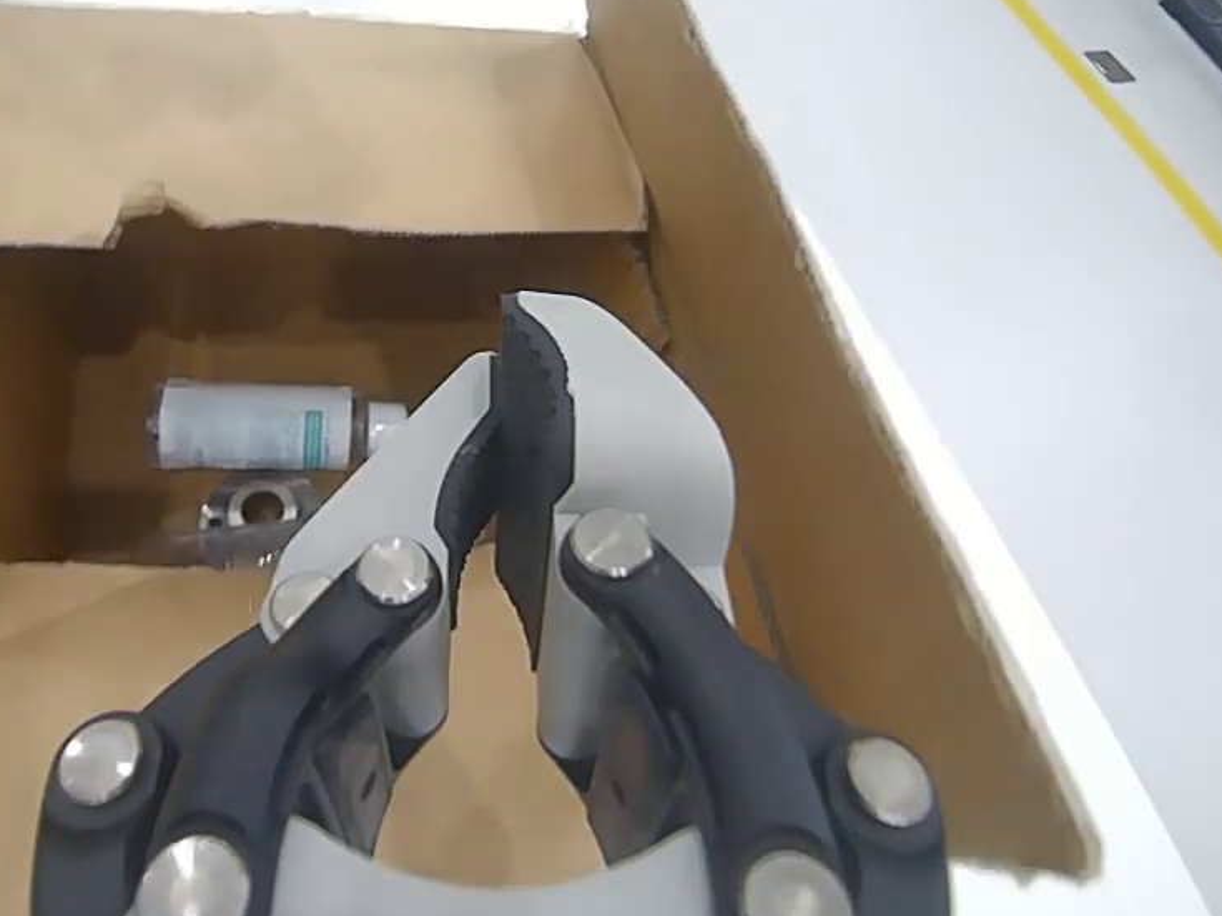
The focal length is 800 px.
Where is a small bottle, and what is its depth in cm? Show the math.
Pixel: (205, 424)
Endpoints: (276, 468), (278, 385)
Size in pixels = √((278 − 276)² + (468 − 385)²) = 83 px
Actual size ≈ 3.7 cm
Depth = focal length × actual size ÷ size in pixels = 800 × 3.7 ÷ 83 = 35.7 cm
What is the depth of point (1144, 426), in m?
1.37
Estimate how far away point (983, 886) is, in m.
0.35
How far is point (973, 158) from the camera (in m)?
1.64
